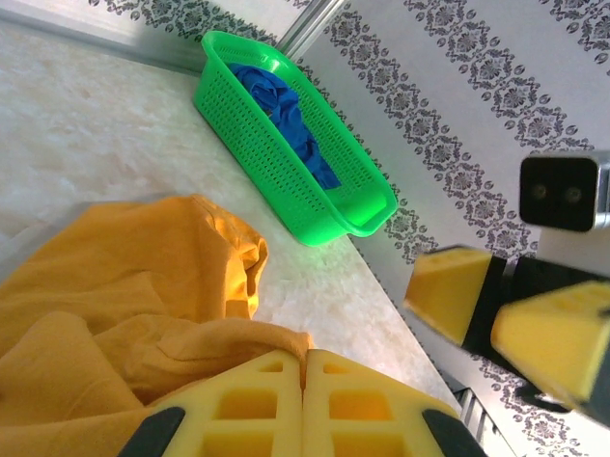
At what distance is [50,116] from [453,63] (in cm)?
58.5

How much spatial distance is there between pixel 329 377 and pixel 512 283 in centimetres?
17.9

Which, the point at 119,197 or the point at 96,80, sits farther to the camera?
the point at 96,80

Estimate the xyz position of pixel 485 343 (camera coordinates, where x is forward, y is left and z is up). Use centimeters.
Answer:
(20.6, -9.9, -6.3)

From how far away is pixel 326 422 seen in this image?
6.0 cm

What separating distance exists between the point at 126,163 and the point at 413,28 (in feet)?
1.724

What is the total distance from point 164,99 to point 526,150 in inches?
21.76

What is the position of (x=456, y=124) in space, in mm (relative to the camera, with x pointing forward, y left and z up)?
(640, -254, 174)

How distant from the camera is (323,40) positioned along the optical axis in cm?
74.3

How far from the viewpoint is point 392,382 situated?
0.244 ft

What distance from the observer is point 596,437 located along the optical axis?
0.594 meters

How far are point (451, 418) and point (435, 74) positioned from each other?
68.3 centimetres

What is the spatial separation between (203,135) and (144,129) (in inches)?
3.88

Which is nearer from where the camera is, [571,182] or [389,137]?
[571,182]

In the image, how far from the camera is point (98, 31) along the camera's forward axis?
1.698 feet

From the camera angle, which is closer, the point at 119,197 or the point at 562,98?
the point at 119,197

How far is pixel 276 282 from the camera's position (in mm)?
485

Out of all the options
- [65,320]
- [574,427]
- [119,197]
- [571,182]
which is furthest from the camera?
[574,427]

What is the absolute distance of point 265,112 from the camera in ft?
1.807

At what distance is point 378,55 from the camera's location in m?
0.691

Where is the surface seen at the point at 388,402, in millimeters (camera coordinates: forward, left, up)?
(68, -15, -31)

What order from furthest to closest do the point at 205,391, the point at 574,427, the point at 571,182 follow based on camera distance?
the point at 574,427 → the point at 571,182 → the point at 205,391

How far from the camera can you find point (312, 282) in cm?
54.1
